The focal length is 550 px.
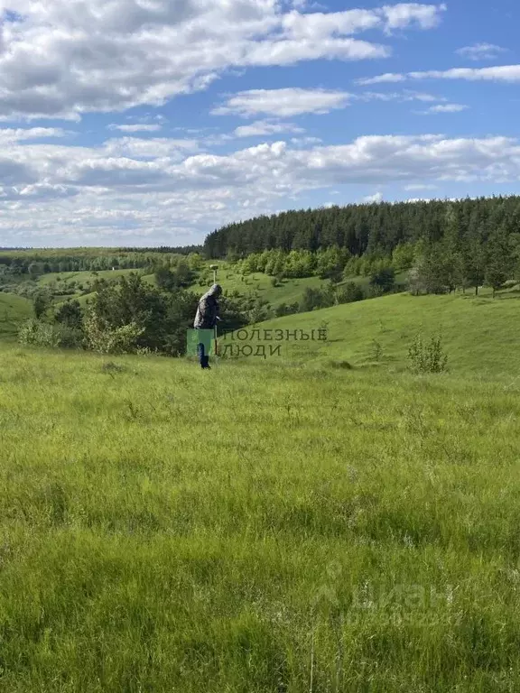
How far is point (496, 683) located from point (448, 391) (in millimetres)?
11347

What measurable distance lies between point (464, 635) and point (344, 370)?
17288 mm

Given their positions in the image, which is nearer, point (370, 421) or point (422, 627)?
point (422, 627)

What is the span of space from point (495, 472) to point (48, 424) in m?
6.56

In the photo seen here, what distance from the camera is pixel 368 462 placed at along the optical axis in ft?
22.9

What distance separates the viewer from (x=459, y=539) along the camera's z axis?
4766 millimetres

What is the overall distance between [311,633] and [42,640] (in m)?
1.60

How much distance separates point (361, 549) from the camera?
14.6ft

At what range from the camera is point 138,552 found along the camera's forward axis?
4.24 meters

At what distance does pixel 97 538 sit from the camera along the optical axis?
4.51 m

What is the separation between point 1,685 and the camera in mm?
2996

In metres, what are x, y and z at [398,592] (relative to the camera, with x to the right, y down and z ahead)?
(0.94, 1.68, 3.77)

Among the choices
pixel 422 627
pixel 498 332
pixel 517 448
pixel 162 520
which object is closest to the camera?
pixel 422 627

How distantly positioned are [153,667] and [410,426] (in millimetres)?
6940

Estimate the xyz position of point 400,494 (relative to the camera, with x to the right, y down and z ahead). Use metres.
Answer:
(1.45, 1.53, 5.72)

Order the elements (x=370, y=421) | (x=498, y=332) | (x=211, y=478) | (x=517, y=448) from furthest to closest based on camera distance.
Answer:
(x=498, y=332)
(x=370, y=421)
(x=517, y=448)
(x=211, y=478)

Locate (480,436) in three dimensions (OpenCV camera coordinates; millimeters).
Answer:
(3495, 1422, 8758)

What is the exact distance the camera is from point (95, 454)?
708 centimetres

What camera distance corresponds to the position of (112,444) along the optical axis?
7.64 m

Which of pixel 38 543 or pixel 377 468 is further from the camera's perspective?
pixel 377 468

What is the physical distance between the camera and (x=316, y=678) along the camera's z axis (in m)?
2.97

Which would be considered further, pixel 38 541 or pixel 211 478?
pixel 211 478

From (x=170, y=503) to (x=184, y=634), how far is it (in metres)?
2.17
